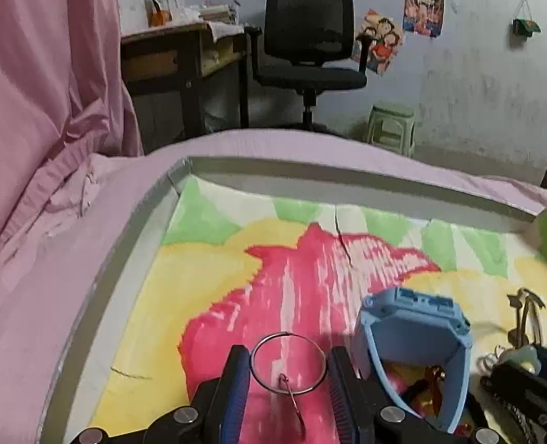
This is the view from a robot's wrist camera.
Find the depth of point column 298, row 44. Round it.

150 cm

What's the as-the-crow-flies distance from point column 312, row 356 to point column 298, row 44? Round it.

169 cm

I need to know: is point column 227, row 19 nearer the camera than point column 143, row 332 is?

no

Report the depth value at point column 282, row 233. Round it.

22 cm

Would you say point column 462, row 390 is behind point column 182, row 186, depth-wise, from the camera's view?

no

